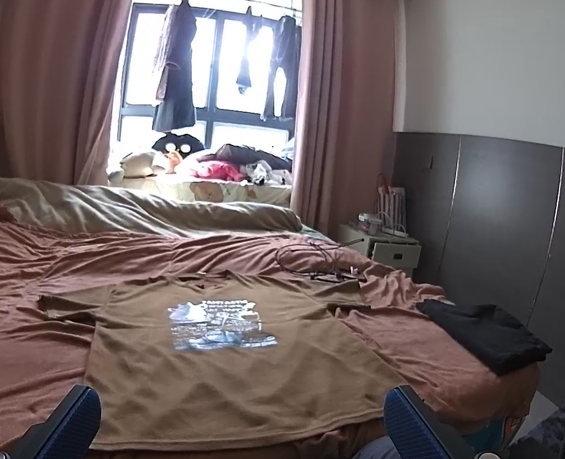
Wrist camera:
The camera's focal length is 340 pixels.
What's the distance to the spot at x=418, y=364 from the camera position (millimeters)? 617 mm
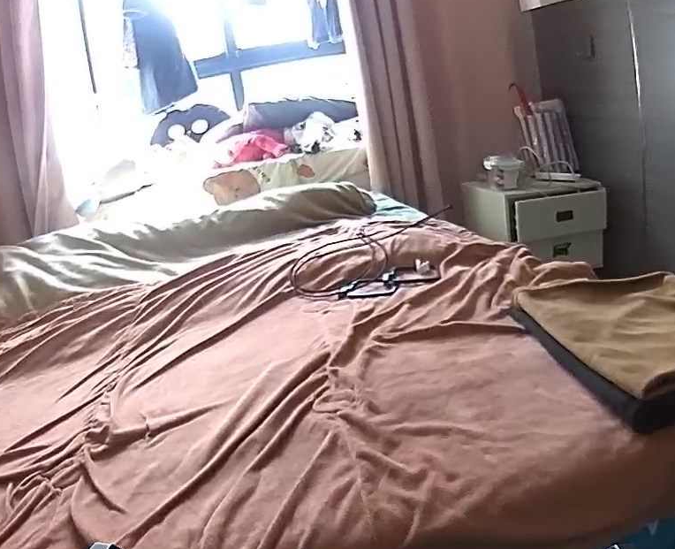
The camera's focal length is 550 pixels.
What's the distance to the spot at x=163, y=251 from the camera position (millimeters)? 1344 mm
